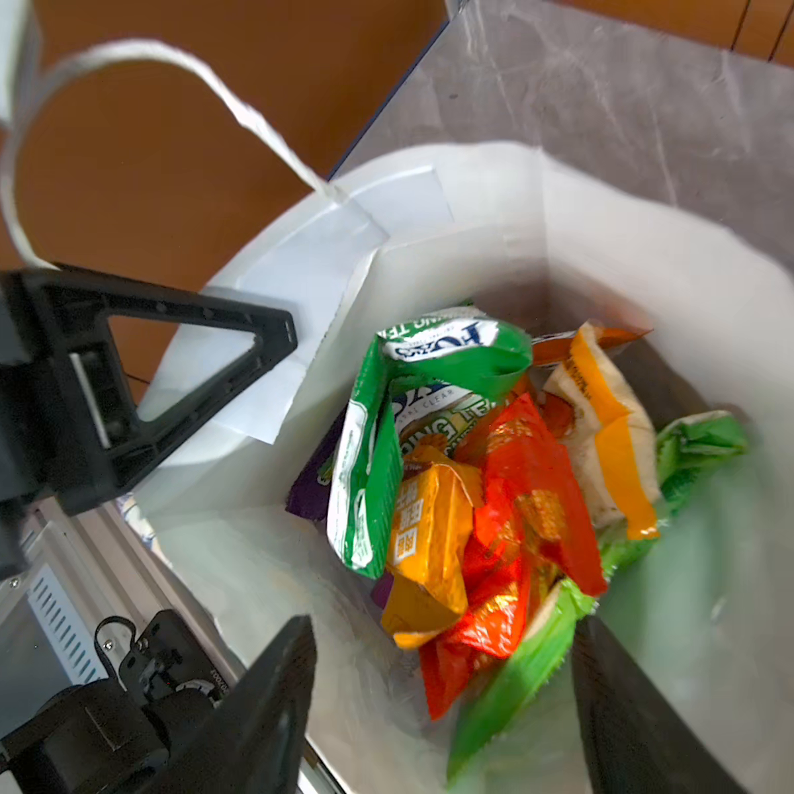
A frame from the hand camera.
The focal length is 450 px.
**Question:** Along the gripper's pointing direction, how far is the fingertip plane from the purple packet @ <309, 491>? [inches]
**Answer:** 5.3 inches

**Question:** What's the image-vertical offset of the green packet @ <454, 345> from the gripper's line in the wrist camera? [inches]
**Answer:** Up by 1.3 inches

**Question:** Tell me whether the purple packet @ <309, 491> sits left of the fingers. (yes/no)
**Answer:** Yes

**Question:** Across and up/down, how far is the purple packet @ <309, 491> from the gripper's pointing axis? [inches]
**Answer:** Left by 3.0 inches / down by 2.8 inches

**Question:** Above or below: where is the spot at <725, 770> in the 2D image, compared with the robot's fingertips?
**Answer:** Below

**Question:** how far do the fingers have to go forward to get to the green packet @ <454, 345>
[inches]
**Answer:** 3.2 inches

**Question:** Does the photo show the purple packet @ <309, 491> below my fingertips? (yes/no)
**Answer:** No

